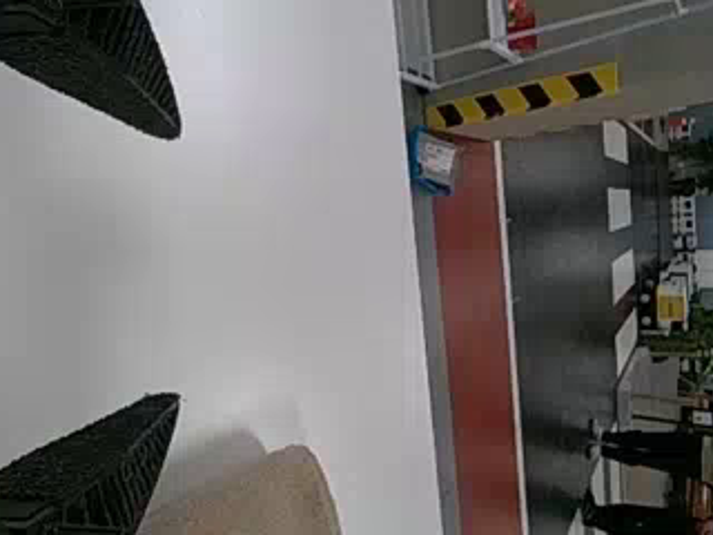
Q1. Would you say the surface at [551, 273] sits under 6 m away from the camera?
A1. yes

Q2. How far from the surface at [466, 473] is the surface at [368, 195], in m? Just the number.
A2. 2.36

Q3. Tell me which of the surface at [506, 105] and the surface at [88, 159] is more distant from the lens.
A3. surface at [506, 105]

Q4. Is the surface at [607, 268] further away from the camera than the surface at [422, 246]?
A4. yes

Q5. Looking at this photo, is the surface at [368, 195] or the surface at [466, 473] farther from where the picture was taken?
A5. surface at [466, 473]

